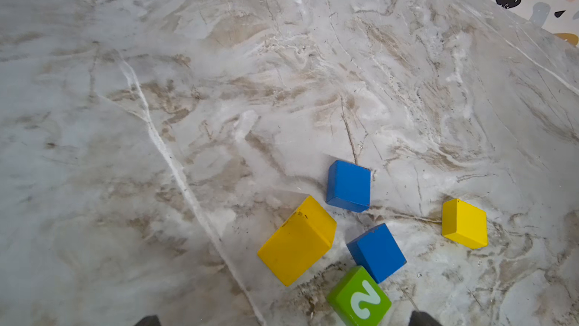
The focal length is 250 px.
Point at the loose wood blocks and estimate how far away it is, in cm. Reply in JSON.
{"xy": [377, 251], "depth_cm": 17.7}
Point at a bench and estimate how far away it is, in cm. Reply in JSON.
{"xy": [129, 147], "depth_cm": 16.9}
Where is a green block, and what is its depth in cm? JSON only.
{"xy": [359, 301], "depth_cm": 16.1}
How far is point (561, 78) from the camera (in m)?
0.364
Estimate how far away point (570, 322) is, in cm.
22.0
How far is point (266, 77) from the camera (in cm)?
22.0
